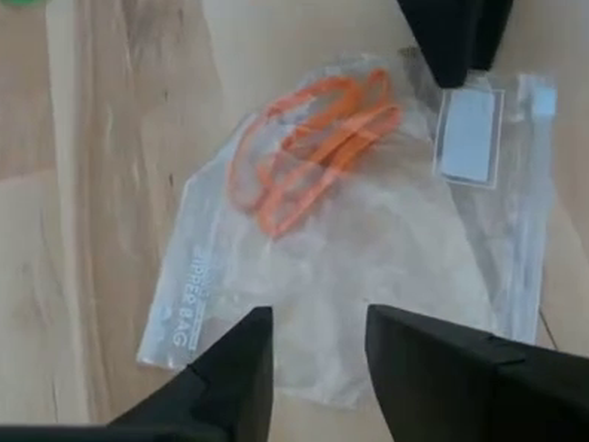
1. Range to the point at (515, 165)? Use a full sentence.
The point at (515, 165) lies at roughly 8.7 inches from the camera.
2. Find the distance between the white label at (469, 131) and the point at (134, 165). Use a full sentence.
A straight line from the white label at (469, 131) to the point at (134, 165) would be 6.2 inches long.
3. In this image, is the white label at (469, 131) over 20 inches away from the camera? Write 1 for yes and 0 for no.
0
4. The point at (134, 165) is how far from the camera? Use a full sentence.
The z-distance from the camera to the point at (134, 165) is 9.1 inches.
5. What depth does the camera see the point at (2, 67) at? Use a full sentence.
The range from the camera to the point at (2, 67) is 10.1 inches.
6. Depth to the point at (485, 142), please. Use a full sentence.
The estimated depth of the point at (485, 142) from the camera is 8.9 inches.
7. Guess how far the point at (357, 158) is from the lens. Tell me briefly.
The depth of the point at (357, 158) is 8.9 inches.
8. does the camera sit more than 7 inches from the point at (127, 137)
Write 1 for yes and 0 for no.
1
